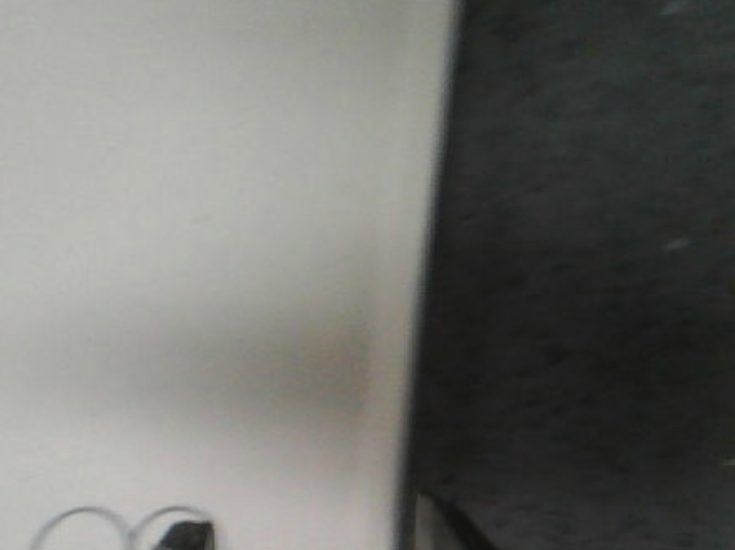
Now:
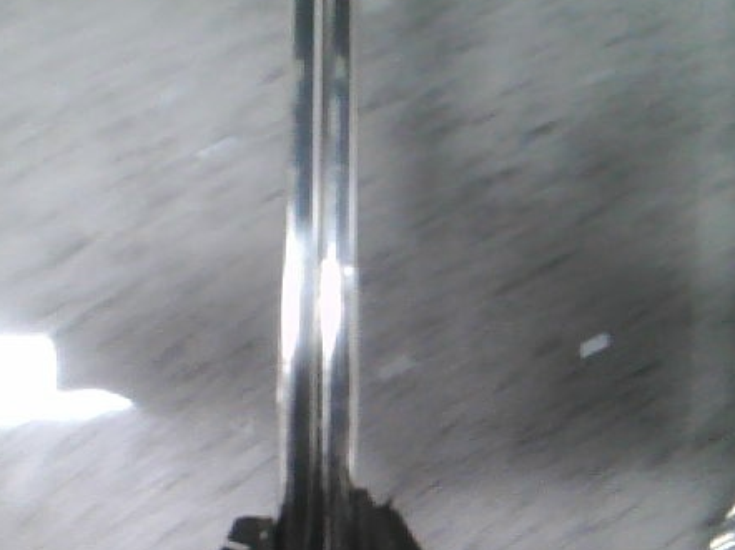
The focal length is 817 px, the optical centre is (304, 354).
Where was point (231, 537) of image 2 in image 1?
on the gripper
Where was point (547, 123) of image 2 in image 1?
out of view
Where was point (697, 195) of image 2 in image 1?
out of view
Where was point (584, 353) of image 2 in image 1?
out of view
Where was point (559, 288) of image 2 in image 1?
out of view
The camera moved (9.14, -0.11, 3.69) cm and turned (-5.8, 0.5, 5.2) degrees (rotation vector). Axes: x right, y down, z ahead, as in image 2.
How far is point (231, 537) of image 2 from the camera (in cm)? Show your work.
In image 1: it moves with the camera, so can't triangulate
Depth by eye ≈ 10.5 cm
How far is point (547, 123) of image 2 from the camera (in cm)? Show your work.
In image 1: out of view, so can't triangulate
Depth by eye ≈ 15.4 cm
